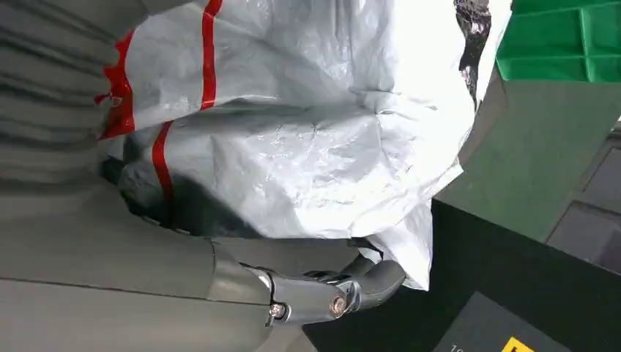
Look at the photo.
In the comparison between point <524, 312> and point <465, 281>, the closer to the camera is point <524, 312>.
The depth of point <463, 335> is 19.3 centimeters.
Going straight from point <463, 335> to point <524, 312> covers 3.8 centimeters.
